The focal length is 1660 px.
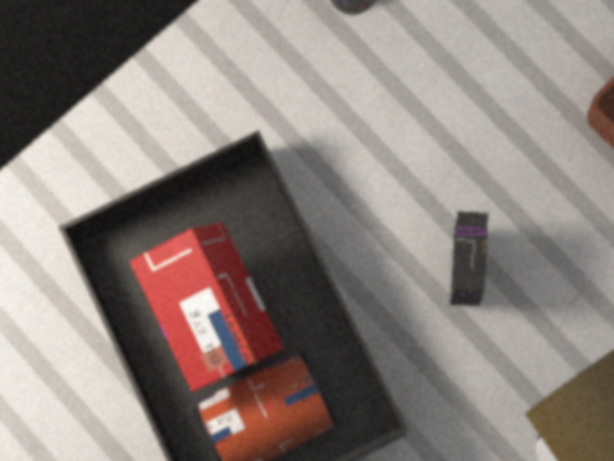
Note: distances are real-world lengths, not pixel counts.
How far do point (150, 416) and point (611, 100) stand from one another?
522 mm

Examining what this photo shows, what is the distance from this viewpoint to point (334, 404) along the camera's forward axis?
1.519m

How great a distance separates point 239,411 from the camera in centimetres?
144.9

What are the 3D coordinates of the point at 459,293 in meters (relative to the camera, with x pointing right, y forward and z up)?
(0.135, 1.468, -0.056)

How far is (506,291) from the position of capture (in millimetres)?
1534

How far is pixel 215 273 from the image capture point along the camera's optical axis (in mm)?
1401

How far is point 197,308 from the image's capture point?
1404mm

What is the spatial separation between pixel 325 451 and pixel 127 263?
255 mm

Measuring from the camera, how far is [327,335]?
1.532 m

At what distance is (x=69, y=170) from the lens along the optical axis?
1579 millimetres

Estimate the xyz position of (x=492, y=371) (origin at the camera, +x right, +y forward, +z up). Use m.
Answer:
(0.170, 1.520, -0.129)

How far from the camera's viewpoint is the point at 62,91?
2.284 meters

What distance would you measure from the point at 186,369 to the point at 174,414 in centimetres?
12.5
